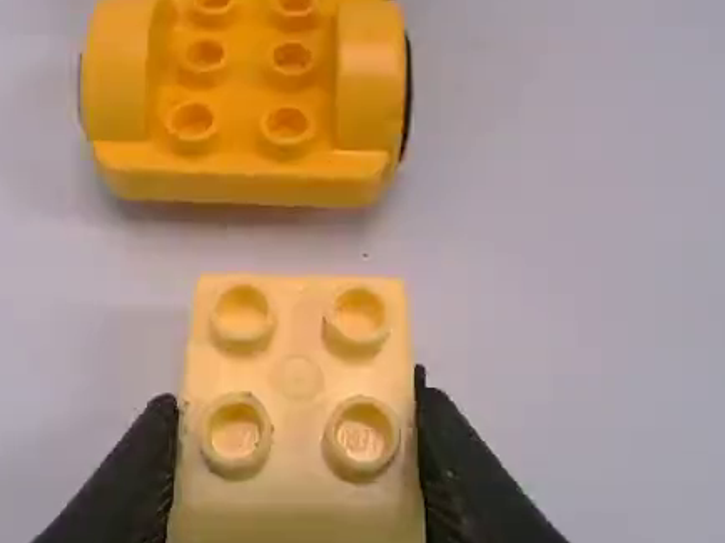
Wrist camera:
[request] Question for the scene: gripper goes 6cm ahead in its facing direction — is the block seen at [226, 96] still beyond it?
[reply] No
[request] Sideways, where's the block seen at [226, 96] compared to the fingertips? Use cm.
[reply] Just about 1.3cm left.
